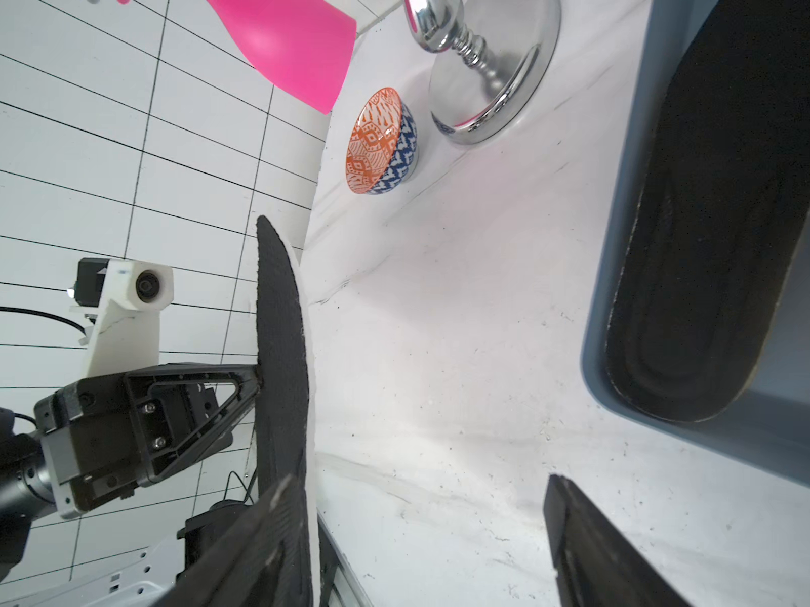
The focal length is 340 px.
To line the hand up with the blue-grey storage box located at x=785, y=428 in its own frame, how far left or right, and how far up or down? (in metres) right: 0.176 m and down: 0.037 m
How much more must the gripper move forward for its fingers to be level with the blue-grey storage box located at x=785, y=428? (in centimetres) 6.2 cm
